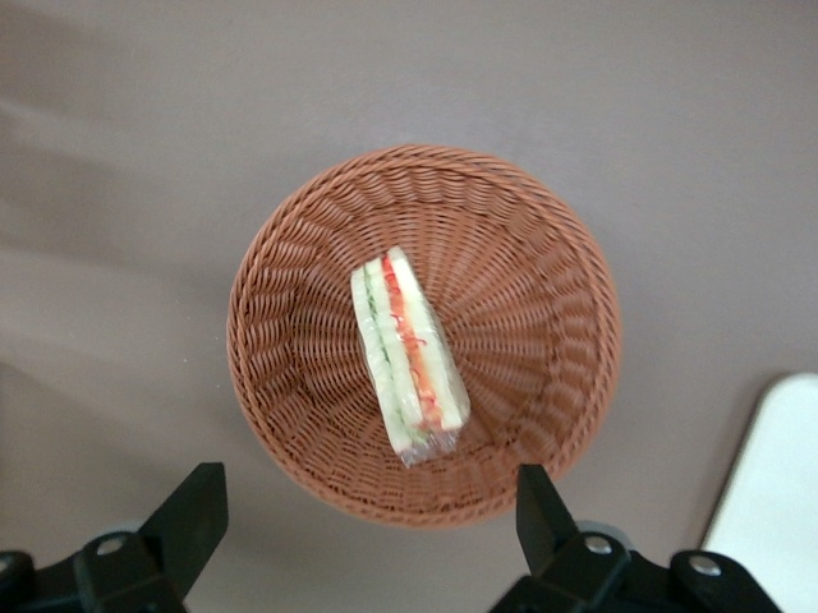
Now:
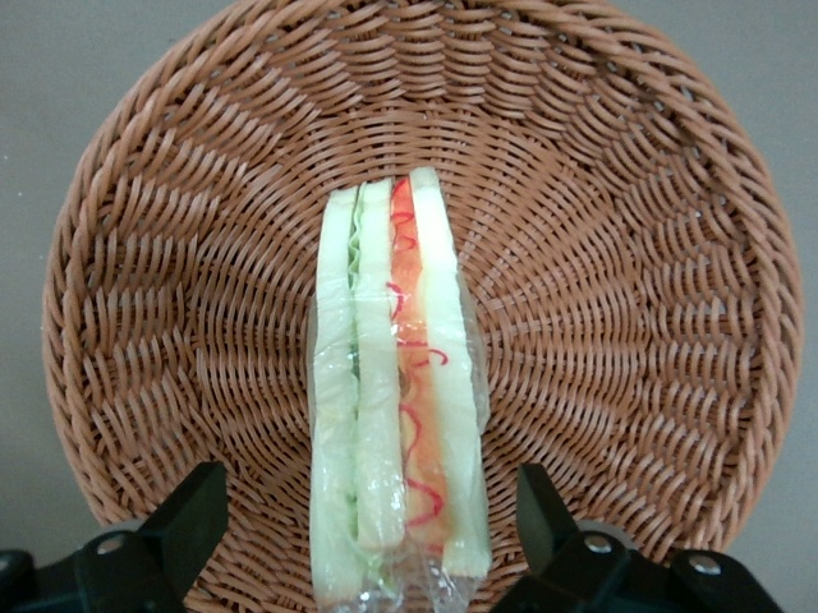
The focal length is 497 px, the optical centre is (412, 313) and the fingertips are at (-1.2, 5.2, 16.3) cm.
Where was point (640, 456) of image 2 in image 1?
[552, 404]
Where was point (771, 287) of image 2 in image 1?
[601, 315]
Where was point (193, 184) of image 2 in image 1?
[289, 264]
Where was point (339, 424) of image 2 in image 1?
[385, 383]
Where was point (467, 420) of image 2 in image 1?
[439, 366]
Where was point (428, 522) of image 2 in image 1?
[431, 411]
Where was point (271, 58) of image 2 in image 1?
[328, 199]
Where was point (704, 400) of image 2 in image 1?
[579, 371]
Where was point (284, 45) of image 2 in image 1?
[332, 194]
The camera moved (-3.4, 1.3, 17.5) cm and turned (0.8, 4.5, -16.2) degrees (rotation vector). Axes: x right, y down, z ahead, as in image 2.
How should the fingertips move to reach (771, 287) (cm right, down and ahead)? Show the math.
Same point in image 1: (601, 315)
Lens distortion: small
Corrected for the turn = (601, 315) rotated by (-0.8, -4.5, 16.2) degrees = (549, 368)
Parallax in x = 549 - 771 = -222 px
Pixels from centre = 549 - 412 = 137 px
Depth = (focal length * move right - pixels from centre * move ahead) / parallax = (497 * (-3.4) - 137 * 17.5) / (-222) = (-1689.8 - 2397.5) / (-222) = -4087.3 / (-222) = 18.4 cm
Right of the camera = (x - centre x) * depth / focal length = (771 - 412) * 18.4 / 497 = 13.3 cm
Down from the camera = (y - centre y) * depth / focal length = (287 - 313) * 18.4 / 497 = -1.0 cm
From the fingertips = (right, down, depth) - fingertips = (13.3, -1.0, 18.4) - (-1.2, 5.2, 16.3) = (14.5, -6.2, 2.1) cm
Between the fingers? no
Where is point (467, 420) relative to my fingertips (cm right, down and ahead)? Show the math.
Same point in image 1: (439, 366)
Lens distortion: small
Corrected for the turn = (439, 366) rotated by (-0.8, -4.5, 16.2) degrees = (384, 373)
Parallax in x = 384 - 467 = -83 px
Pixels from centre = 384 - 412 = -28 px
Depth = (focal length * move right - pixels from centre * move ahead) / parallax = (497 * (-3.4) - (-28) * 17.5) / (-83) = (-1689.8 - (-490)) / (-83) = -1199.8 / (-83) = 14.5 cm
Right of the camera = (x - centre x) * depth / focal length = (467 - 412) * 14.5 / 497 = 1.6 cm
Down from the camera = (y - centre y) * depth / focal length = (420 - 313) * 14.5 / 497 = 3.1 cm
From the fingertips = (right, down, depth) - fingertips = (1.6, 3.1, 14.5) - (-1.2, 5.2, 16.3) = (2.8, -2.1, -1.8) cm
Between the fingers? no
